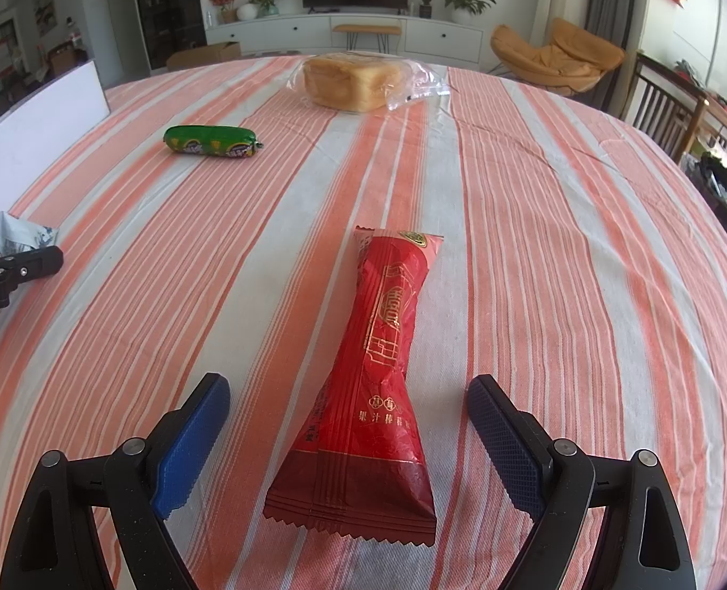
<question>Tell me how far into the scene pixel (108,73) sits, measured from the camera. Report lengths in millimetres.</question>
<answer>2403 mm.</answer>
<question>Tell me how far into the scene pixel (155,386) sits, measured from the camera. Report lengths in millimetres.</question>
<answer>112 mm.</answer>
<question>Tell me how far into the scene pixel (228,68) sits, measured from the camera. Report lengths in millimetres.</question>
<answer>399 mm.</answer>
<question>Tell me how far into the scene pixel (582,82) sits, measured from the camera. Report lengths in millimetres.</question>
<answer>1144 mm.</answer>
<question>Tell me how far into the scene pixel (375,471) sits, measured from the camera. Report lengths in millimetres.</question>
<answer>72 mm.</answer>
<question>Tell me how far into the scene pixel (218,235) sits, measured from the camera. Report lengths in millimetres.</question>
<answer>165 mm.</answer>
